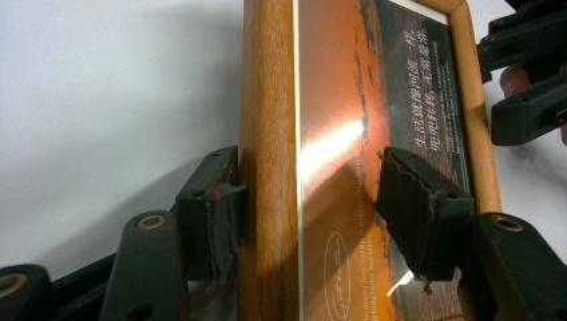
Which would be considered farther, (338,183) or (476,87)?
(476,87)

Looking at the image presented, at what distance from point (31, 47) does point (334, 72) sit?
118mm

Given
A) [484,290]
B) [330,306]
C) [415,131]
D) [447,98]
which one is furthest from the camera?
[447,98]

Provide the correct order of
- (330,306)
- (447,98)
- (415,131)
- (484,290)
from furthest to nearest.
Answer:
1. (447,98)
2. (415,131)
3. (330,306)
4. (484,290)

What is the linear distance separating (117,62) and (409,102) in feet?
0.42

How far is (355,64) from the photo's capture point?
114 mm

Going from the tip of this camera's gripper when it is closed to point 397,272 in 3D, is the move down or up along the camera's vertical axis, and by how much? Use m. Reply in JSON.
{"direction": "down", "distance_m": 0.031}

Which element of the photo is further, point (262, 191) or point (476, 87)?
point (476, 87)

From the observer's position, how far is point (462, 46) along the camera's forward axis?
159mm

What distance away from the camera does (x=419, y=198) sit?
76 millimetres

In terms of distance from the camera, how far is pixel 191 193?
0.07 meters

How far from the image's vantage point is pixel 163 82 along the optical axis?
0.13 metres

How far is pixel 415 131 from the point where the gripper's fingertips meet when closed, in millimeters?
50

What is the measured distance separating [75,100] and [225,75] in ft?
0.21

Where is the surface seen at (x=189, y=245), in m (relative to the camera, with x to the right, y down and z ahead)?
(-0.023, 0.021, 0.073)

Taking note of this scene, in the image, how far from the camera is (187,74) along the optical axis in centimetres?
13.8

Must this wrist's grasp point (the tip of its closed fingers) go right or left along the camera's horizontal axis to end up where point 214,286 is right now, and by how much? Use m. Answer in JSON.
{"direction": "left", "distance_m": 0.032}

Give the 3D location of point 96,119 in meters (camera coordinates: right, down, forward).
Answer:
(-0.071, -0.015, 0.110)

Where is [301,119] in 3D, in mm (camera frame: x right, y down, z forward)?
(6, -13, 94)

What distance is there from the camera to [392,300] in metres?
0.09

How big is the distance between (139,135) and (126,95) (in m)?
0.02

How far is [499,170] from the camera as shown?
0.719 feet

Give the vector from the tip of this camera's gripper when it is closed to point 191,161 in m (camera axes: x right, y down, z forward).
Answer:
(-0.048, -0.006, 0.006)

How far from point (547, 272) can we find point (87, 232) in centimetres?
11.8

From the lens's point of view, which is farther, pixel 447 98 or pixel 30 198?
pixel 447 98

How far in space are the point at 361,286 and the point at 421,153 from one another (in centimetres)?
6.2

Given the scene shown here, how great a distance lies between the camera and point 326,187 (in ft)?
0.30
